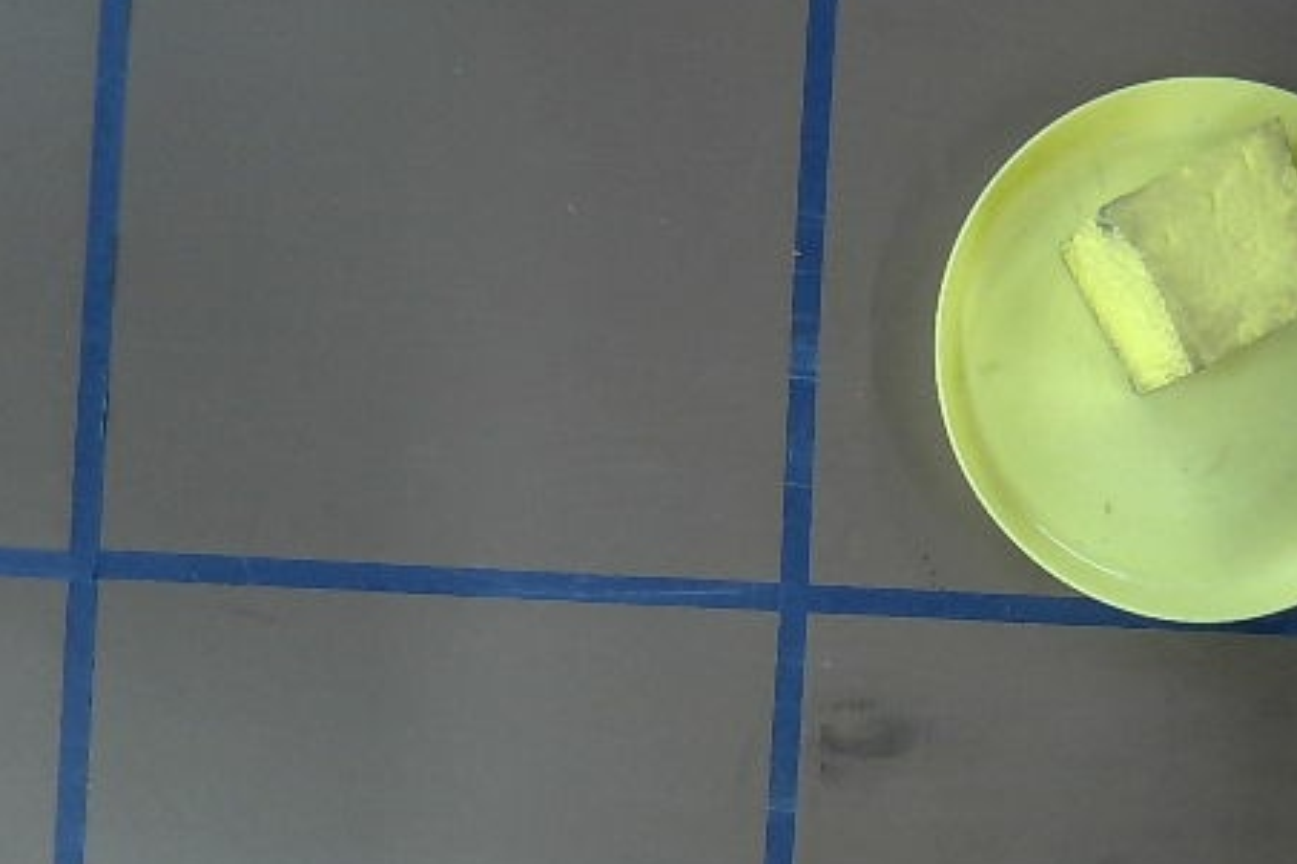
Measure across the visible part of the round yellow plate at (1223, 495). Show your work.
Actual size: about 18.5 cm
Edge pixels: (1202, 78), (1202, 621)
Size in pixels = 621 - 78 = 543 px
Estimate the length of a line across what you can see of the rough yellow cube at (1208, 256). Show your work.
Actual size: about 5.7 cm
Edge pixels: (1165, 176), (1253, 340)
Size in pixels = sqrt((1253 - 1165)^2 + (340 - 176)^2) = 186 px
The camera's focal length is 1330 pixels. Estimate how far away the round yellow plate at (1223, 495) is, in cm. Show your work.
Depth = focal length * actual size / size in pixels = 1330 * 18.5 / 543 = 45.3 cm
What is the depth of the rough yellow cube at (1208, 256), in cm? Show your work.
Depth = focal length * actual size / size in pixels = 1330 * 5.7 / 186 = 40.8 cm
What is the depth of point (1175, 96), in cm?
45.3
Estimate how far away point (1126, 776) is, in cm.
47.0
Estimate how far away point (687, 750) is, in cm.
46.4
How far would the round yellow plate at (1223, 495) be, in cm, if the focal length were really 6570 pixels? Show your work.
Depth = focal length * actual size / size in pixels = 6570 * 18.5 / 543 = 223.8 cm
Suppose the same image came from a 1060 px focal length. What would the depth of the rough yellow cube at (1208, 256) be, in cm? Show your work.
Depth = focal length * actual size / size in pixels = 1060 * 5.7 / 186 = 32.5 cm
